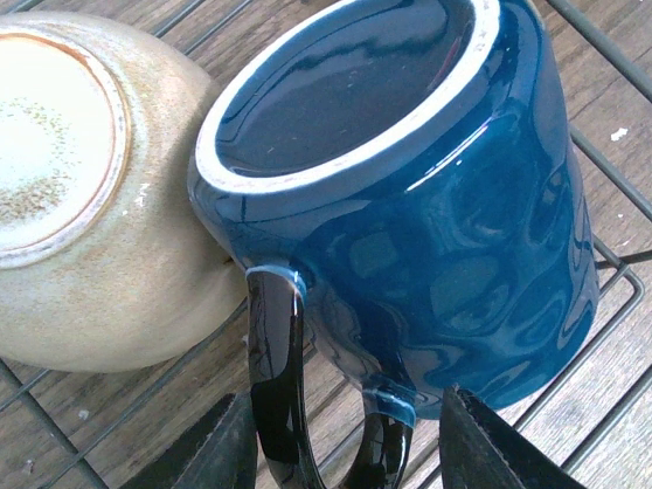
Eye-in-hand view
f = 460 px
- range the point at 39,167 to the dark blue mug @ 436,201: 92 mm.
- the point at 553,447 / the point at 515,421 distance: 19 mm.
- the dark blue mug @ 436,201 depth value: 78 mm.
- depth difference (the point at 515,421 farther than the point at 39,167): 70 mm.
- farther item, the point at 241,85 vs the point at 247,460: The point at 241,85.
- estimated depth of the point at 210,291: 138 mm.
